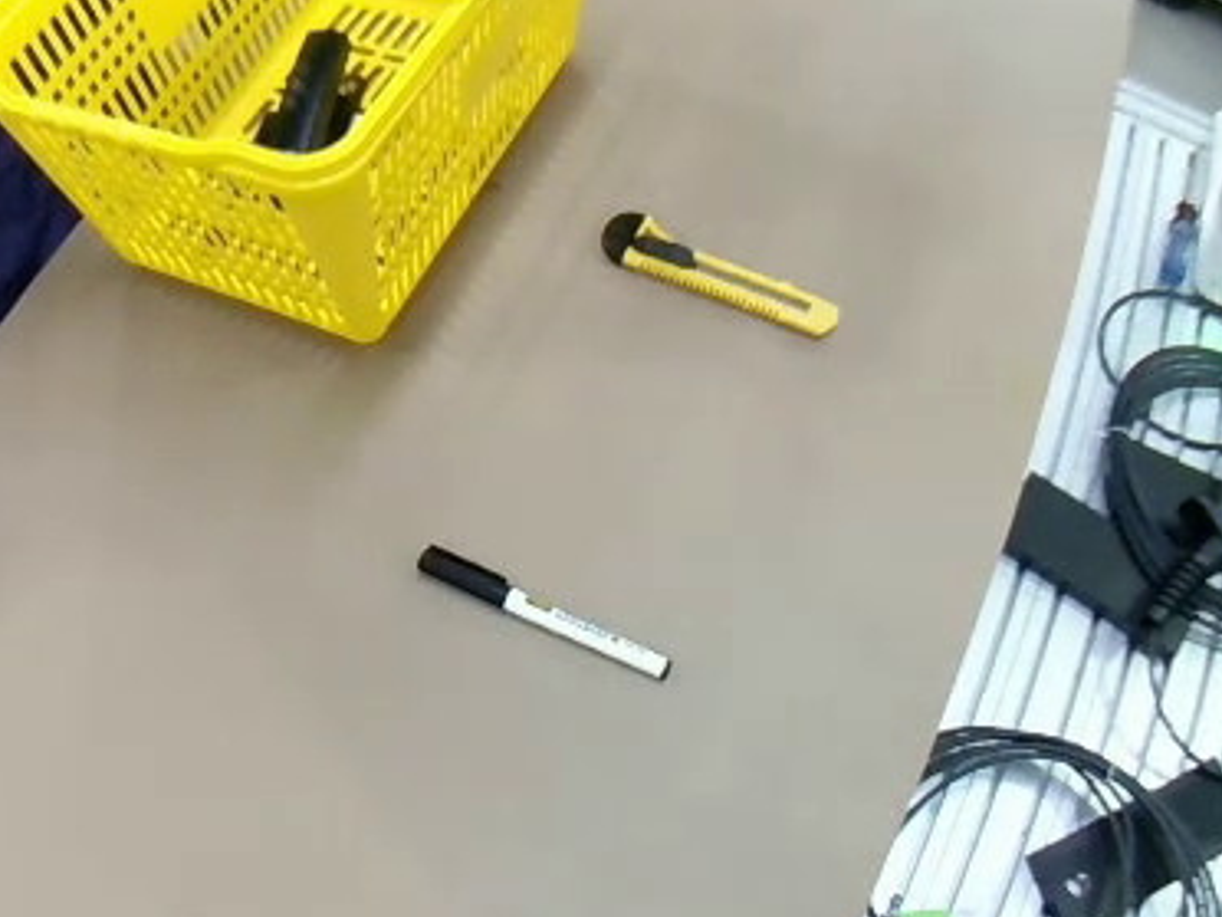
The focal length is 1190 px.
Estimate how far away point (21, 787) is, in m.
0.586
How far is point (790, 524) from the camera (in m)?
0.599
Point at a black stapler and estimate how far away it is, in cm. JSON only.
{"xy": [303, 93], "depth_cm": 68.5}
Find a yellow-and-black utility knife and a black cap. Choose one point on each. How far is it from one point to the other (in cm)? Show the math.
Yellow-and-black utility knife: at (721, 274), depth ≈ 65.1 cm
Black cap: at (464, 576), depth ≈ 59.8 cm
Difference across the image ≈ 22.7 cm
Depth difference = 65.1 - 59.8 = 5.3 cm
Distance = sqrt(difference across the image^2 + depth difference^2) = sqrt(22.7^2 + 5.3^2) = 23.3 cm
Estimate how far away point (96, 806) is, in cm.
57.8
